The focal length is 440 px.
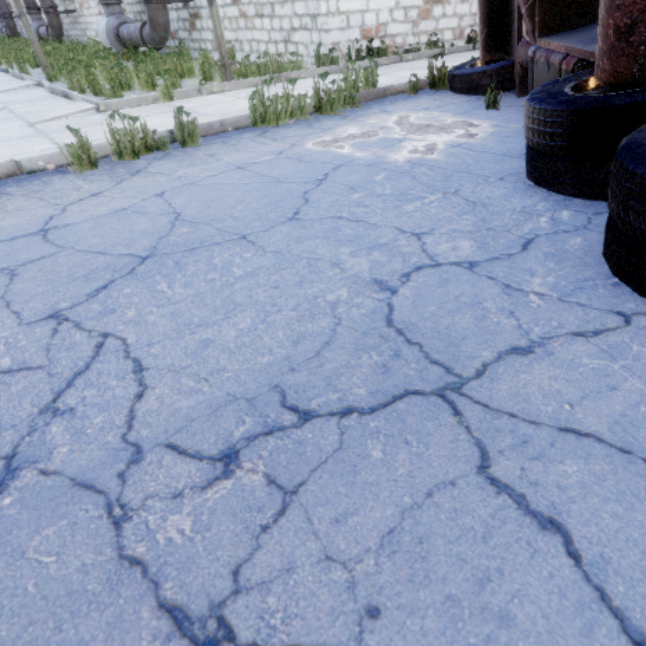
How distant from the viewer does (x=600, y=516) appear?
115cm

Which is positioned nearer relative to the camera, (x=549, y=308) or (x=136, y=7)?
(x=549, y=308)

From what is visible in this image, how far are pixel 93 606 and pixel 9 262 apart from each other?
2635mm

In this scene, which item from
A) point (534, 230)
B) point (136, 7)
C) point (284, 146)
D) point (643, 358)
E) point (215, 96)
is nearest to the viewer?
point (643, 358)

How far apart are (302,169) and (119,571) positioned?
3.68 m

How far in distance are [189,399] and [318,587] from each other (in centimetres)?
93

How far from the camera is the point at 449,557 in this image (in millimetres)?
1124

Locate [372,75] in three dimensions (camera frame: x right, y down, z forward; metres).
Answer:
(0.75, -3.53, 6.66)

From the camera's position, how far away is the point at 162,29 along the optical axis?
13849 millimetres

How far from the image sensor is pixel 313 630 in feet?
3.39

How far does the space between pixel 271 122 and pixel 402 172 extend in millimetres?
2664

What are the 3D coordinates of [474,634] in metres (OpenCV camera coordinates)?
(0.36, 0.74, 0.97)

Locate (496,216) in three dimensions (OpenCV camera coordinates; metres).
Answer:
(1.18, -0.71, 2.95)

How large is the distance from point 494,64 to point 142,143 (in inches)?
193

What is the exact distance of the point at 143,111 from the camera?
24.8 ft

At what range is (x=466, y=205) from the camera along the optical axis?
3.17 m

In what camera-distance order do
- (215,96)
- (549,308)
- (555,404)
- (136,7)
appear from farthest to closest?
(136,7) → (215,96) → (549,308) → (555,404)

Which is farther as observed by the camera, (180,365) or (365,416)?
(180,365)

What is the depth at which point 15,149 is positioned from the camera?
19.7 feet

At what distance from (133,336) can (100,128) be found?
5.62 metres

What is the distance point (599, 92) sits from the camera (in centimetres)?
325

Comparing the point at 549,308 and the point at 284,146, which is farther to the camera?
the point at 284,146

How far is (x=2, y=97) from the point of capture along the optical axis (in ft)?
33.7
